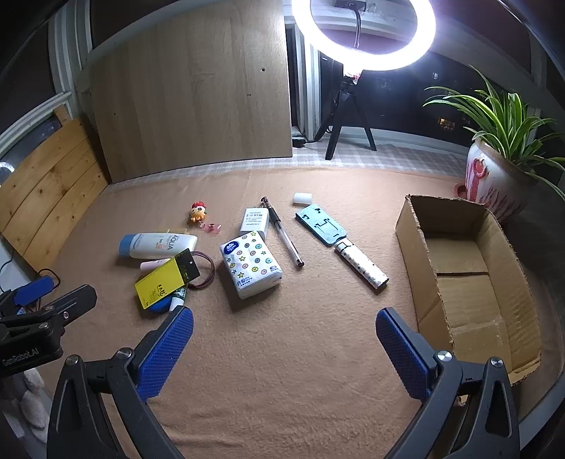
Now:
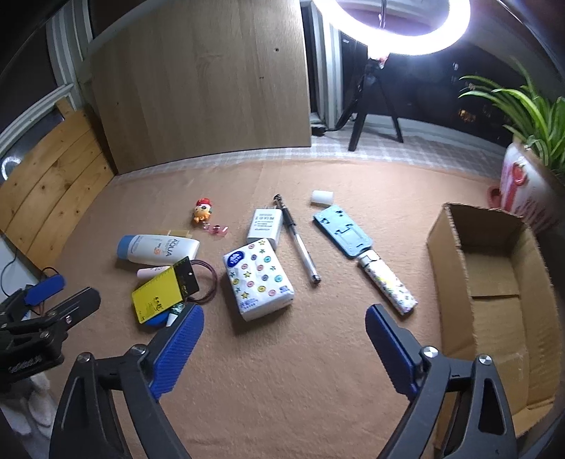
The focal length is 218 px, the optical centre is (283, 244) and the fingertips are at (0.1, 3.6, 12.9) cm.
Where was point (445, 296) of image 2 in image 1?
[412, 272]
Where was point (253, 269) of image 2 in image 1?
[246, 255]
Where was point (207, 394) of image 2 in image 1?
[208, 368]
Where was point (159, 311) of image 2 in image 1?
[162, 296]
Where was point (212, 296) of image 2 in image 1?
[210, 282]
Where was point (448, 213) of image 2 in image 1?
[409, 202]
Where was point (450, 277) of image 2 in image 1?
[414, 254]
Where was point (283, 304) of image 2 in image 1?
[273, 282]
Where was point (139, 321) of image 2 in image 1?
[143, 307]
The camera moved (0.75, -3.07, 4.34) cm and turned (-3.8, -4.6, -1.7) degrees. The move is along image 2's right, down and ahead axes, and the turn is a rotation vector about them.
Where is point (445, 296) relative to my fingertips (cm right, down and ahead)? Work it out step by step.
Match in image 1: (412, 272)
Lens distortion: too large to triangulate
Estimated depth: about 17.4 cm
Right of the camera: about 16.7 cm
Down from the camera: about 5.3 cm
Offset = (right, down, depth) - fingertips = (16.7, 5.3, 17.4) - (0.1, 3.6, 12.9) = (16.6, 1.7, 4.5) cm
Between the fingers? no
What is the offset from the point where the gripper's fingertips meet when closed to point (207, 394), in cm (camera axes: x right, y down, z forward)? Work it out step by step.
Match in image 1: (208, 368)
Lens distortion: too large to triangulate
Estimated depth: about 16.6 cm
Right of the camera: about -7.4 cm
Down from the camera: about 14.7 cm
Offset = (right, down, depth) - fingertips = (-7.4, 14.7, 16.6) - (0.1, 3.6, 12.9) = (-7.5, 11.1, 3.7) cm
Between the fingers? no
